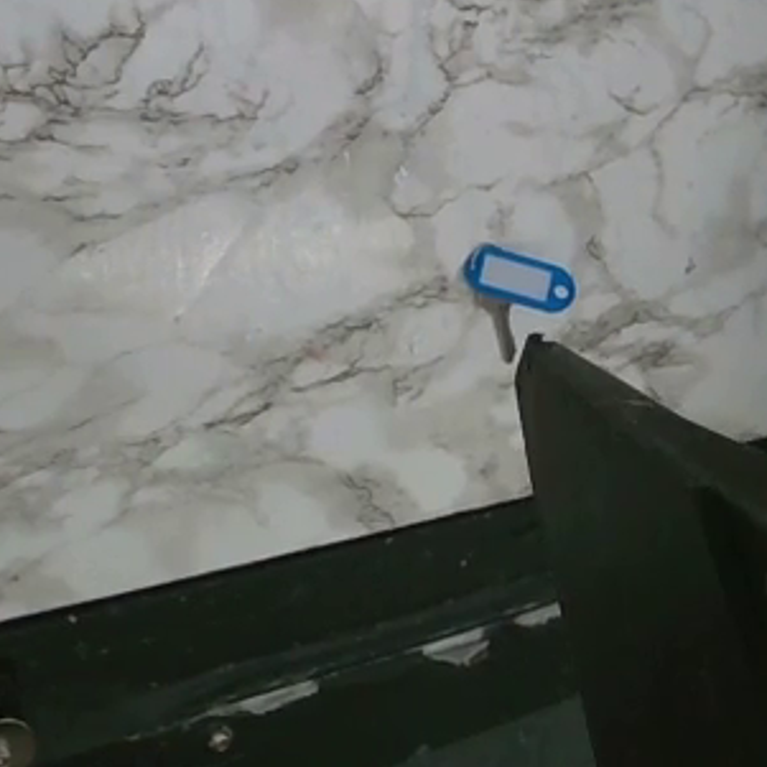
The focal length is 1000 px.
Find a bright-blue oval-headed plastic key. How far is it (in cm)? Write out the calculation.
Pixel: (505, 276)
Opposite edges: (465, 262), (574, 299)
Size in pixels = sqrt((574 - 465)^2 + (299 - 262)^2) = 115 px
Real size ≈ 5.1 cm
Distance from the camera = focal length * real size / size in pixels = 1000 * 5.1 / 115 = 44.3 cm
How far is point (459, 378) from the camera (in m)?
0.460
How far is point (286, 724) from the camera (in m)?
0.454
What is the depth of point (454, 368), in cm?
45.8
